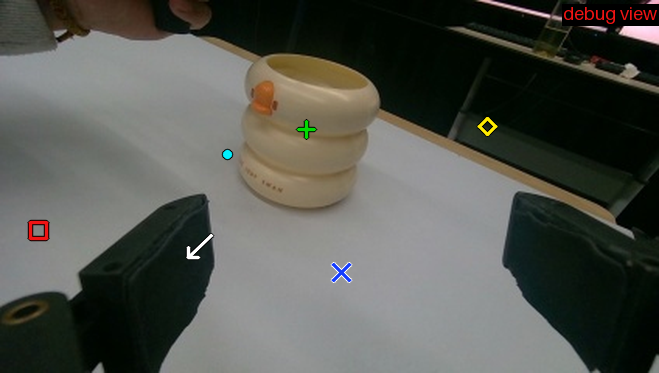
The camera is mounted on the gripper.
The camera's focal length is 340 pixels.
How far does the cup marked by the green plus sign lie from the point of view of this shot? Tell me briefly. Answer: Roughly 23.0cm from the viewpoint.
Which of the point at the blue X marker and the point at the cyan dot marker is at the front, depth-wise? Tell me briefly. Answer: Looks like the point at the blue X marker.
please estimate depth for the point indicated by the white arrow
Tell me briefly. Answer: 7.9cm.
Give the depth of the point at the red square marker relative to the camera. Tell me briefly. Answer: The depth is 19.8cm.
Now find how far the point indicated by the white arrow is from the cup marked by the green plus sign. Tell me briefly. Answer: My estimate is 16.2cm.
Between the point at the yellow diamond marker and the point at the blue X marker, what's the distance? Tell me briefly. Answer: 164.7cm
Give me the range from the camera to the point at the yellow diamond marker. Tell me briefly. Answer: Around 164.3cm.
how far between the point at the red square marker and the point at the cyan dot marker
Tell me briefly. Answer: Looks like 15.2cm.
